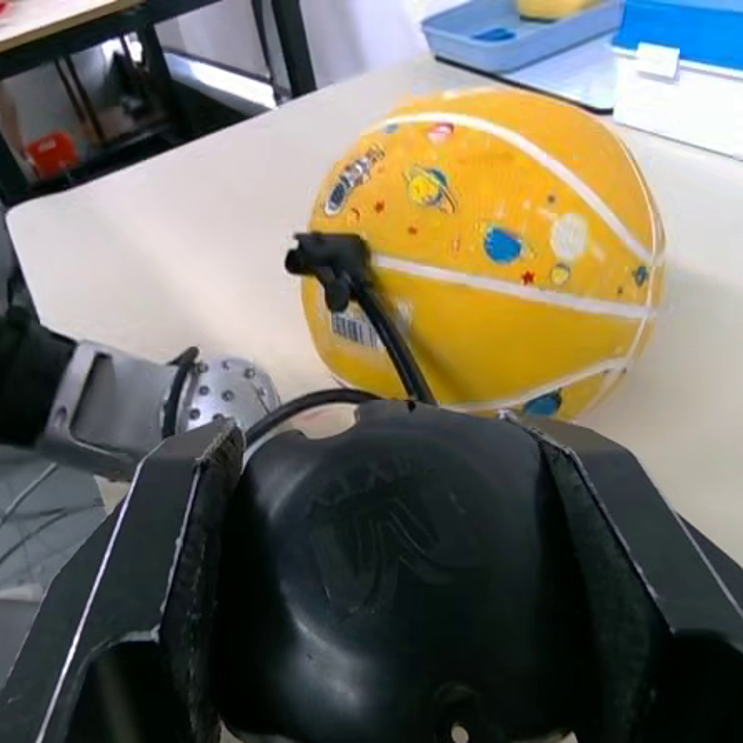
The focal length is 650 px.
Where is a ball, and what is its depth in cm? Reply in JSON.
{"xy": [503, 215], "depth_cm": 24.9}
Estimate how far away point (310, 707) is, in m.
0.066
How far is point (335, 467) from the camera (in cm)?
7.7
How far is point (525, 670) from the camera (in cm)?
6.6
